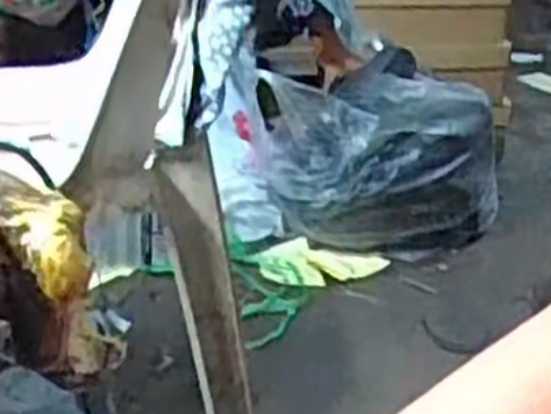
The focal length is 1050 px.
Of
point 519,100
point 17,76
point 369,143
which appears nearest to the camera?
point 17,76

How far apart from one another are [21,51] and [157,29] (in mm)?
902

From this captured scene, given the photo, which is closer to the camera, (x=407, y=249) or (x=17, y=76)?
(x=17, y=76)

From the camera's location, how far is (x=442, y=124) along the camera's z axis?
5.400 feet

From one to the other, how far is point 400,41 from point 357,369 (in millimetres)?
704

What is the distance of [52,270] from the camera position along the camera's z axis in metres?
0.50

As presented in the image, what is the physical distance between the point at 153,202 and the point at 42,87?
309 mm

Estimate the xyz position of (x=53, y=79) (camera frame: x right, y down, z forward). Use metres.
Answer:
(-0.246, -0.143, 1.199)

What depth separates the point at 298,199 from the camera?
5.295 ft

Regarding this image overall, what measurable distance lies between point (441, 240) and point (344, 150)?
0.722ft

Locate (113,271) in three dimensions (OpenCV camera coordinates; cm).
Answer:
(-23.8, 9.5, 160.1)

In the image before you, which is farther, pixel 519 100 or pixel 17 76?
pixel 519 100

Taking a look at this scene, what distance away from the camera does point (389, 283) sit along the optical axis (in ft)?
5.23

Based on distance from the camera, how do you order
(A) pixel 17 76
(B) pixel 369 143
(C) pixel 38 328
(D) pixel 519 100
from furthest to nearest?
(D) pixel 519 100
(B) pixel 369 143
(A) pixel 17 76
(C) pixel 38 328

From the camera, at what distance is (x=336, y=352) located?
143.7cm

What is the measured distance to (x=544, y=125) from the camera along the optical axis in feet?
6.92

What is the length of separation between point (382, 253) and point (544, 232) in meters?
0.28

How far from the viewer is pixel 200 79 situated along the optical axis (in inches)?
38.92

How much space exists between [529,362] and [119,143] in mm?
671

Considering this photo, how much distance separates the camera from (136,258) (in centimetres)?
159.3

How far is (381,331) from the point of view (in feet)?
4.87

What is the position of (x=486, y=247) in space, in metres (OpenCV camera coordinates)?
(0.335, 0.064, 1.654)

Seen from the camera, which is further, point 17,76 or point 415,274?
point 415,274
